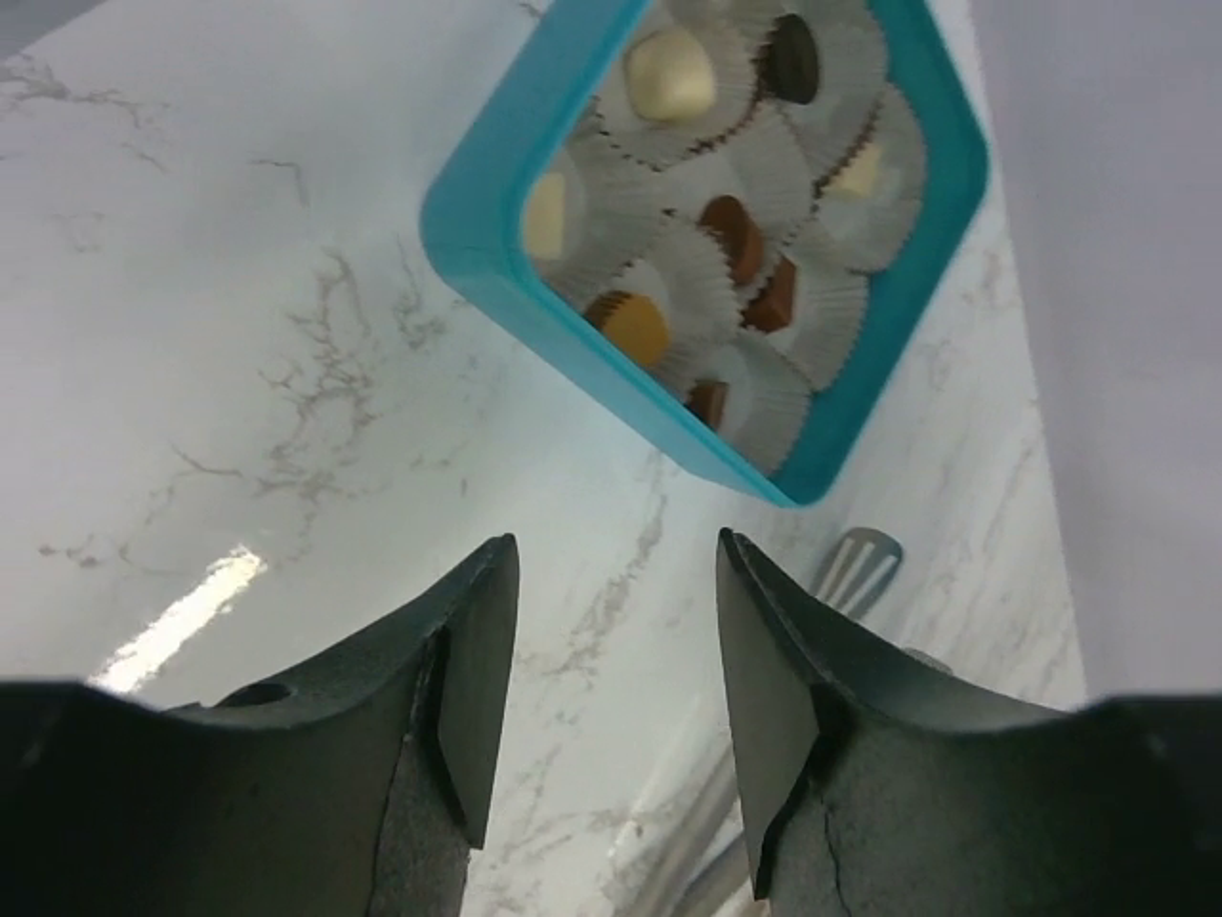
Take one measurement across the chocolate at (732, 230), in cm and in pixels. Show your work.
Real span ≈ 3.5 cm
Edge pixels: (714, 199), (757, 274)
Span in pixels = √((757 - 714)² + (274 - 199)²) = 86 px
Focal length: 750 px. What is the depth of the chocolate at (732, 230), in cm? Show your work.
Depth = focal length · real span / span in pixels = 750 · 3.5 / 86 = 30.5 cm
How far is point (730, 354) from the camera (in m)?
0.299
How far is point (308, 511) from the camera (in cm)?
24.0
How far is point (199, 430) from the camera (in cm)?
21.5
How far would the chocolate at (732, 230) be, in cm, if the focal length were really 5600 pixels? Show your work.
Depth = focal length · real span / span in pixels = 5600 · 3.5 / 86 = 227.9 cm
